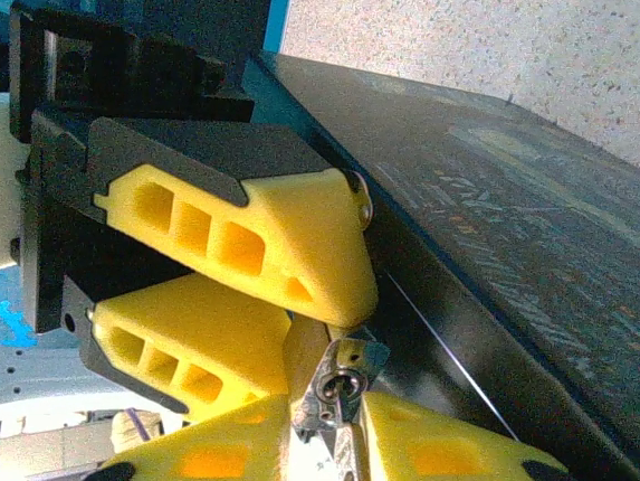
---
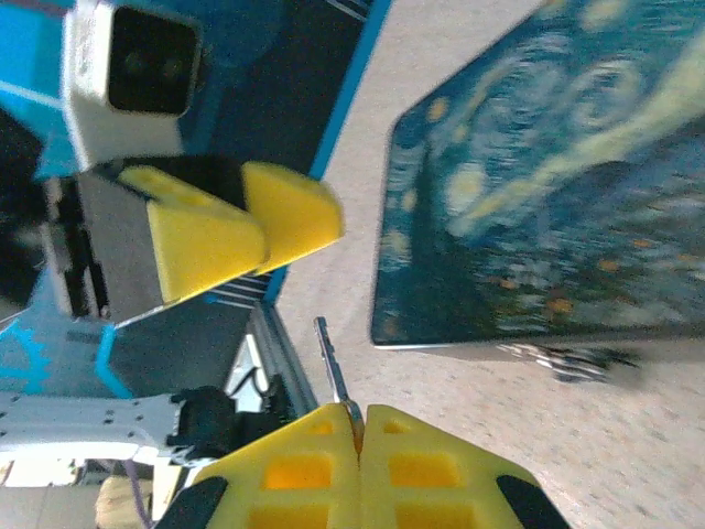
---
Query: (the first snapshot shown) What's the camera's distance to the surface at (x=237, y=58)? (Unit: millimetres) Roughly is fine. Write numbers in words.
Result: six hundred seventy-seven millimetres
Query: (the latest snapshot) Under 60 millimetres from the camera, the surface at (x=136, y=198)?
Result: no
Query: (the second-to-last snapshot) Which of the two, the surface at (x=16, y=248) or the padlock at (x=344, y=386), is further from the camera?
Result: the surface at (x=16, y=248)
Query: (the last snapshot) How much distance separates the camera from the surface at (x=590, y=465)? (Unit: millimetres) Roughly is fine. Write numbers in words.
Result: two hundred thirty-three millimetres
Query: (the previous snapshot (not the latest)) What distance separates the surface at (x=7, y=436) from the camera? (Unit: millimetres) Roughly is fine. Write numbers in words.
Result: four thousand six hundred thirty-five millimetres
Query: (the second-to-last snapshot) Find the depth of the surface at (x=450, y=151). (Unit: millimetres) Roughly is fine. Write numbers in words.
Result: one hundred fifty-three millimetres
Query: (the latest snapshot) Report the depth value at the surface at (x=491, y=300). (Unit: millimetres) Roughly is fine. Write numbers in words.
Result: two hundred nine millimetres
